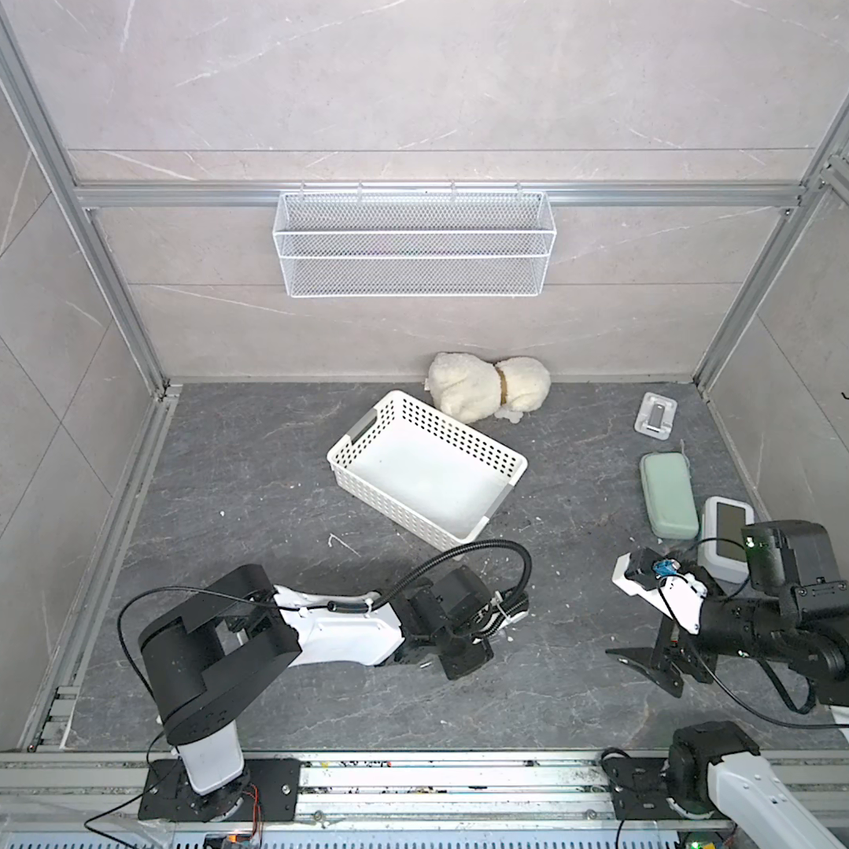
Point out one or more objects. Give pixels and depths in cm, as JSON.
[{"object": "cream plush toy", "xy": [469, 388], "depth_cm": 108.8}, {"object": "small clear plastic case", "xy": [657, 411], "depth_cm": 115.9}]
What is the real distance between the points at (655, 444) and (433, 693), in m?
0.65
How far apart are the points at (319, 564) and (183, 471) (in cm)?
33.7
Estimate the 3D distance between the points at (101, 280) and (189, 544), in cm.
50.3
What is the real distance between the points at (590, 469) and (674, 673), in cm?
54.3
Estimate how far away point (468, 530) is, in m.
0.91
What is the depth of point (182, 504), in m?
1.04
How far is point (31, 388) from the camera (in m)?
0.86
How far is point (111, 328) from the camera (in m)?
1.10
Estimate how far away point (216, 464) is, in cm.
109.7
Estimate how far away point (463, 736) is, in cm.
79.7
